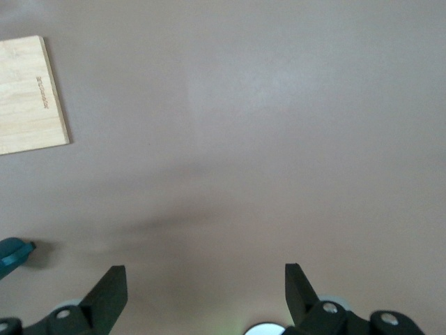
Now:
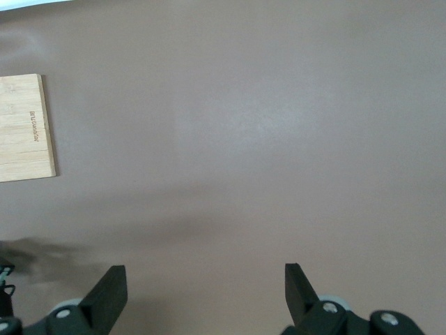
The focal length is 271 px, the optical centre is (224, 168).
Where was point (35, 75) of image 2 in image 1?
[37, 38]
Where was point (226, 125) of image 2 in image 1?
[240, 81]
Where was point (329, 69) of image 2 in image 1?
[348, 12]
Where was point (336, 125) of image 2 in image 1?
[356, 74]
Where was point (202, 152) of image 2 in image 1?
[216, 110]
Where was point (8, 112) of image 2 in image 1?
[14, 78]
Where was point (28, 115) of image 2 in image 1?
[35, 81]
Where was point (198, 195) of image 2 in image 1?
[215, 155]
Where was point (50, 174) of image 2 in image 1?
[64, 141]
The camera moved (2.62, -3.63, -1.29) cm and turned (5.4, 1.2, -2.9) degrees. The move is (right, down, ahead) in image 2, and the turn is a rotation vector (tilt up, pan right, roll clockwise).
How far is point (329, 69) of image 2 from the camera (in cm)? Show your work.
Match in image 1: (348, 12)
Lens distortion: small
Corrected for the turn = (348, 12) rotated by (-5.4, -1.2, 2.9) degrees = (342, 51)
Shift in y = 51 - 69 = -18 px
Pixels from centre = 51 - 168 = -117 px
Depth = (focal length * move down - pixels from centre * move ahead) / shift = (271 * (-3.63) - (-117) * (-1.29)) / (-18) = (-983.73 - 150.93) / (-18) = -1134.66 / (-18) = 63.0 cm
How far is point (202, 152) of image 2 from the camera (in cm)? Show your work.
Match in image 1: (216, 110)
Lens distortion: small
Corrected for the turn = (216, 110) rotated by (-5.4, -1.2, 2.9) degrees = (213, 136)
Shift in y = 136 - 152 = -16 px
Pixels from centre = 136 - 168 = -32 px
Depth = (focal length * move down - pixels from centre * move ahead) / shift = (271 * (-3.63) - (-32) * (-1.29)) / (-16) = (-983.73 - 41.28) / (-16) = -1025.01 / (-16) = 64.1 cm
